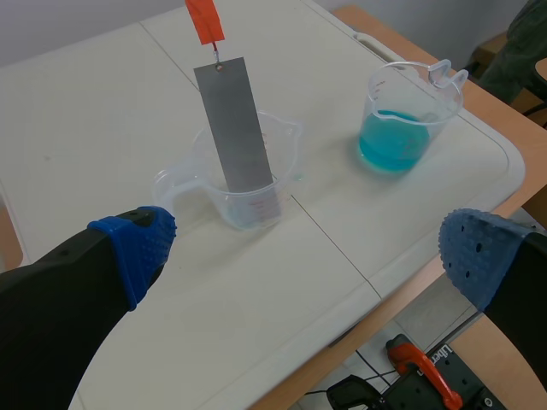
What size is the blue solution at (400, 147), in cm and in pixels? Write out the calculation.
Physical size ≈ 7.1 cm
Edges: (359, 138), (423, 152)
Size in the image = sqrt((423 - 359)^2 + (152 - 138)^2) = 66 px
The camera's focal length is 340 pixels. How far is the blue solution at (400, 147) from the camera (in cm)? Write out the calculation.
Depth = focal length * physical size / size in the image = 340 * 7.1 / 66 = 36.6 cm
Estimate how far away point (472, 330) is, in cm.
51.3
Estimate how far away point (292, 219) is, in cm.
35.2
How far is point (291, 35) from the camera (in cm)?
51.8
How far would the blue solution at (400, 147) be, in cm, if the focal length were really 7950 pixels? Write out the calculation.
Depth = focal length * physical size / size in the image = 7950 * 7.1 / 66 = 855.2 cm
